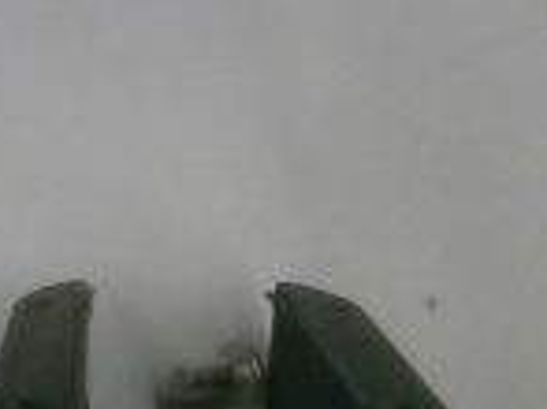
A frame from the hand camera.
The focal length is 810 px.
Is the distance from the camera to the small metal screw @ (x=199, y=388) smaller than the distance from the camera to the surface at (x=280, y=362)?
No
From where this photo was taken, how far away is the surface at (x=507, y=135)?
13.1 centimeters
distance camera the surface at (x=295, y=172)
12.2 centimeters
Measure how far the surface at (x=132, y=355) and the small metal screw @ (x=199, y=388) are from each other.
1.0 centimeters
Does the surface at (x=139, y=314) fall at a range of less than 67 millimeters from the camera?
No
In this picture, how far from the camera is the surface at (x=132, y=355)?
10.9 centimeters
